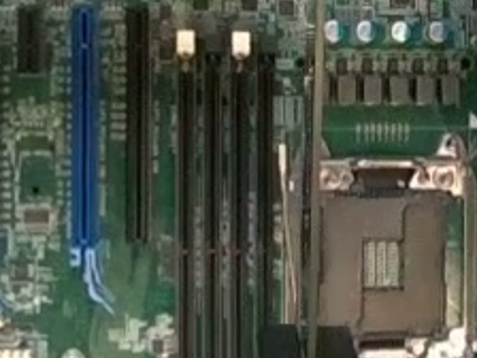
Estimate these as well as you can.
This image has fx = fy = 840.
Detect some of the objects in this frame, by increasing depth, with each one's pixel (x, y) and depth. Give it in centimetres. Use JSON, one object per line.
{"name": "blue PCIe slot", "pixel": [84, 239], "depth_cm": 31.7}
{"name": "black RAM slot", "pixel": [139, 56], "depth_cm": 32.0}
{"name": "black RAM slot", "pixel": [265, 145], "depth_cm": 32.8}

